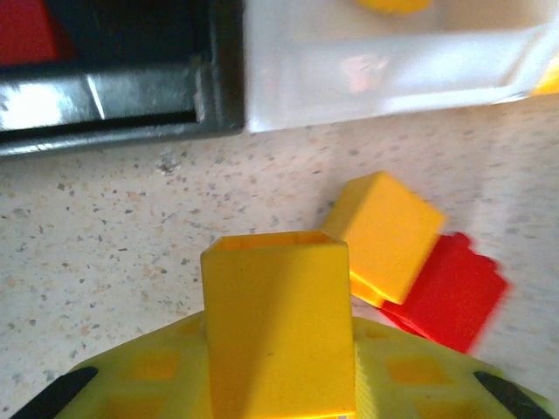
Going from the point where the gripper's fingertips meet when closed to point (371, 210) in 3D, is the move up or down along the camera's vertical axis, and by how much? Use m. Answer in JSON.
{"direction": "up", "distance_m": 0.034}

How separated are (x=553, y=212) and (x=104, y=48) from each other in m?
0.23

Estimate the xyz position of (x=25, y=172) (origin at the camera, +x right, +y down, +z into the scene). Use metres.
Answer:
(-0.096, -0.014, 0.127)

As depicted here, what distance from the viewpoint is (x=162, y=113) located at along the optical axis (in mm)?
106

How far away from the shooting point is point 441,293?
0.414 feet

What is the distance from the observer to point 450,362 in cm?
6.5

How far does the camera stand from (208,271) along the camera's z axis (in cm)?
7.1

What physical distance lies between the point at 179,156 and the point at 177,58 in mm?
49

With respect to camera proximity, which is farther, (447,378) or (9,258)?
(9,258)

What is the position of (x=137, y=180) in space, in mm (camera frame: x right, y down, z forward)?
(-57, -12, 136)

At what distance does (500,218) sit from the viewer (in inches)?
6.71

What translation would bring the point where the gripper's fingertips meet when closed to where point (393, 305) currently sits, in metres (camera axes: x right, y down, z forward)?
(0.042, 0.002, 0.035)

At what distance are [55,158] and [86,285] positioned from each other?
5.0cm

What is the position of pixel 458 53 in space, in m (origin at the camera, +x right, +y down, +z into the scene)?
(0.064, -0.056, 0.121)

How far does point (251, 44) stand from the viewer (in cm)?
9.4

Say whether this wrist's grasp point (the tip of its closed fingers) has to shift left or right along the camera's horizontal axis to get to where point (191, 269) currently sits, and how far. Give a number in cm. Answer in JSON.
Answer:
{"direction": "left", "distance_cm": 3.7}

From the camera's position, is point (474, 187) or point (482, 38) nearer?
point (482, 38)

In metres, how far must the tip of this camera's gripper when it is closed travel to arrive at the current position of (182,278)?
0.06

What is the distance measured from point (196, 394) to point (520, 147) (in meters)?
0.19

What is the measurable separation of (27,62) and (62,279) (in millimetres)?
76

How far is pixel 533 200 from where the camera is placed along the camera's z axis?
0.575 feet

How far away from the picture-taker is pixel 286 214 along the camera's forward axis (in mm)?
148

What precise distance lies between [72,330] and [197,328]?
0.08m

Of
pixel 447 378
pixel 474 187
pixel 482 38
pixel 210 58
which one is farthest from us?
pixel 474 187

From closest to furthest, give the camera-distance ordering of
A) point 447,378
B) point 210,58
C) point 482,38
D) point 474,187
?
1. point 447,378
2. point 210,58
3. point 482,38
4. point 474,187

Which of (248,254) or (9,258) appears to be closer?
(248,254)

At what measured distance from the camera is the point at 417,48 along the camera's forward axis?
11.5 cm
